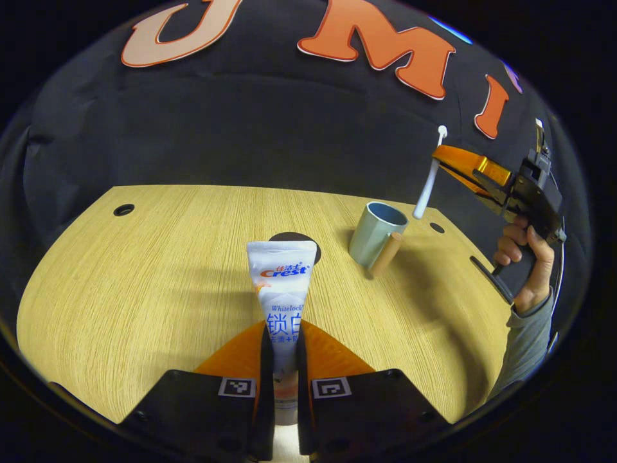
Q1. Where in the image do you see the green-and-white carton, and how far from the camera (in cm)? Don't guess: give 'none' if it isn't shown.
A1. none

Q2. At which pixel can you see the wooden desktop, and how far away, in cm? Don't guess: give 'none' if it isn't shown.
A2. (141, 269), 27cm

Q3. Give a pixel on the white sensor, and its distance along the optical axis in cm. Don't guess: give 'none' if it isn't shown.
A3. none

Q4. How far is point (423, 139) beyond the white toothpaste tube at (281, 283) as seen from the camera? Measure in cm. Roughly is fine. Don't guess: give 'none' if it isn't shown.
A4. 41cm

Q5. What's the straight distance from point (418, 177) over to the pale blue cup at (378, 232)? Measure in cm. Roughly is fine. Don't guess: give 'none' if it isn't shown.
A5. 43cm

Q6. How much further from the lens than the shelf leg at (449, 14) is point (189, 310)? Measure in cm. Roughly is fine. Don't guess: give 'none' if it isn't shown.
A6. none

